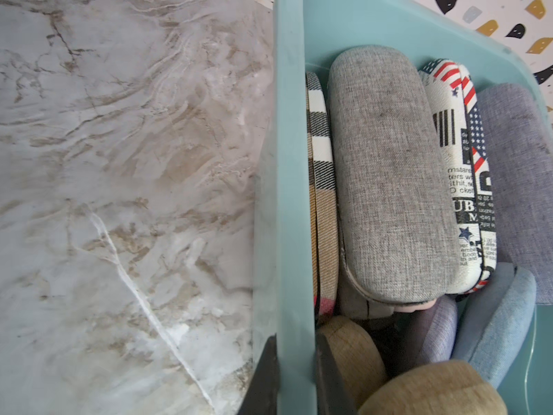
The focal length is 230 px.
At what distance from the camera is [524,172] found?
0.153 m

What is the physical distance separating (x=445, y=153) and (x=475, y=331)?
112 millimetres

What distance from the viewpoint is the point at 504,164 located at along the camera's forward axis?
6.30 inches

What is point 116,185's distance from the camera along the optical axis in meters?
0.245

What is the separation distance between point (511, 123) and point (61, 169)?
15.12 inches

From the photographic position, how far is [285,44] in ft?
0.390

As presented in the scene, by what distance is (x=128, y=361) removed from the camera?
21.1 cm

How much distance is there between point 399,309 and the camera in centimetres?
12.8

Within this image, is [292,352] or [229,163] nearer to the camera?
[292,352]

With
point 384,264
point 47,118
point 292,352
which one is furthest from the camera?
point 47,118

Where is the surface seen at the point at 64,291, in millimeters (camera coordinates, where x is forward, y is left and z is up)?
(214, 182, -68)

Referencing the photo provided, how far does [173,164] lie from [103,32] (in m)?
0.162

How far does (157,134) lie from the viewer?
10.55 inches

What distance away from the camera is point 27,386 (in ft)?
0.636

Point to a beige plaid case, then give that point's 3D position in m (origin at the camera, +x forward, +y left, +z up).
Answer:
(321, 180), at (0.142, -0.028, 0.015)

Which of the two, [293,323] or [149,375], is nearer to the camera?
[293,323]

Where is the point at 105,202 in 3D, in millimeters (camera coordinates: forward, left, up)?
(239, 164, 4)

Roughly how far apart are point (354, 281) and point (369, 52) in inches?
5.81
